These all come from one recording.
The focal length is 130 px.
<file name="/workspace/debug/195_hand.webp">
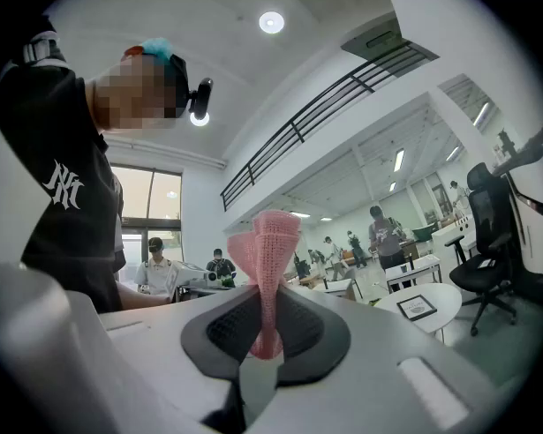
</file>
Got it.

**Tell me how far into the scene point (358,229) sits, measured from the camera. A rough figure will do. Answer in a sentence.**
The camera is 5.4 m from point (358,229).

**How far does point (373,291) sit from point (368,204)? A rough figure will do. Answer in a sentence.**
It's about 4.1 m.

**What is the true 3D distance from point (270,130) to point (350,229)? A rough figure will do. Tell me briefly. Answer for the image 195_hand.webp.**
5.3 m

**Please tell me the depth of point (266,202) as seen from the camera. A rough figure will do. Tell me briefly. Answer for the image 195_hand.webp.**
Roughly 2.9 m from the viewpoint.

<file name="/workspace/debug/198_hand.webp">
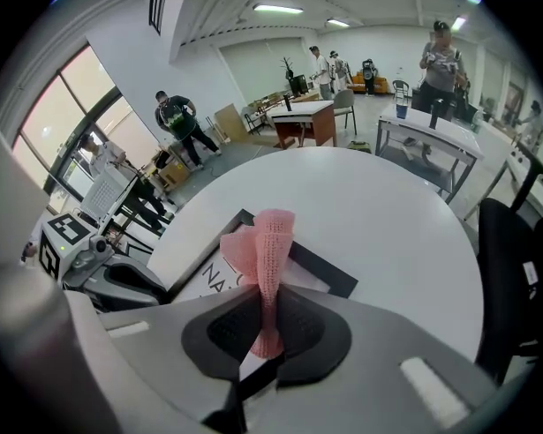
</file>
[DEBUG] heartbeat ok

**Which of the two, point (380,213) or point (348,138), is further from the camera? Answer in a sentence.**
Point (348,138) is further.

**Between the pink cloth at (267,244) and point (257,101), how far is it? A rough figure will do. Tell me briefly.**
About 4.4 m, straight-line.

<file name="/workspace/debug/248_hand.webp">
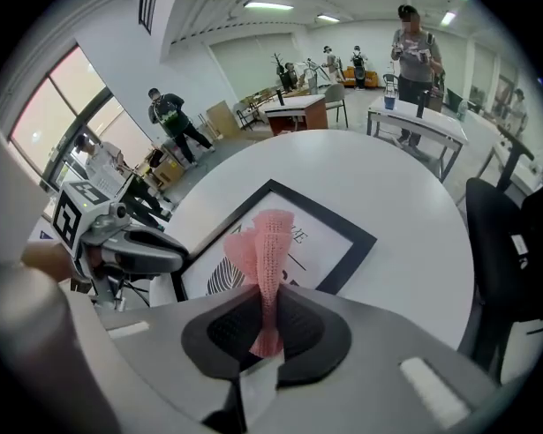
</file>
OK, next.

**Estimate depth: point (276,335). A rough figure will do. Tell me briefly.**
Approximately 0.1 m.

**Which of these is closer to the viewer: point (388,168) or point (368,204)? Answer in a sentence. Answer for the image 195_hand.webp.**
Point (388,168) is nearer.

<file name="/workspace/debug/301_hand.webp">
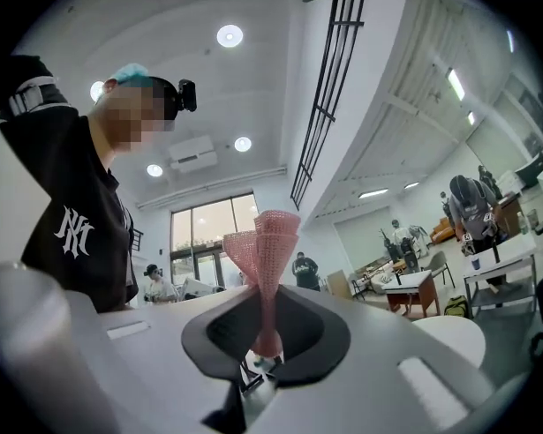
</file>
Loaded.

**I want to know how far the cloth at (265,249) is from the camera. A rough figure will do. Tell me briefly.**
Maybe 0.1 m.

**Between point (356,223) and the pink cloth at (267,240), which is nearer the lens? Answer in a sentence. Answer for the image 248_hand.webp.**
It's the pink cloth at (267,240).

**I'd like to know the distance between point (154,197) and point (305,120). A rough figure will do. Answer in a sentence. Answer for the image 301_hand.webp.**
That's roughly 5.8 m.

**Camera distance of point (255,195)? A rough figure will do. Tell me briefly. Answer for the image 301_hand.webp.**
4.8 m from the camera.

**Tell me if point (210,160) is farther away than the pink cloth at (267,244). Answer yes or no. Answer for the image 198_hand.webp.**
yes

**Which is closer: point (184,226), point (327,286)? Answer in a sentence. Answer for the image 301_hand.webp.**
Point (327,286) is the nearer one.

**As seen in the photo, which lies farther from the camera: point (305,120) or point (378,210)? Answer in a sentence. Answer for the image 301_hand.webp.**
Point (378,210) is further away.

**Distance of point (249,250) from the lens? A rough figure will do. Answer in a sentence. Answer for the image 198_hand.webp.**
Point (249,250) sits about 0.1 m away.

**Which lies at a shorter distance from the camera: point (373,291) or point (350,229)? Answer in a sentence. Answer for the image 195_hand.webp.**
That's point (373,291).

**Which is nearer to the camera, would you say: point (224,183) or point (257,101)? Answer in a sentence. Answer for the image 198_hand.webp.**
Point (224,183) is nearer the lens.

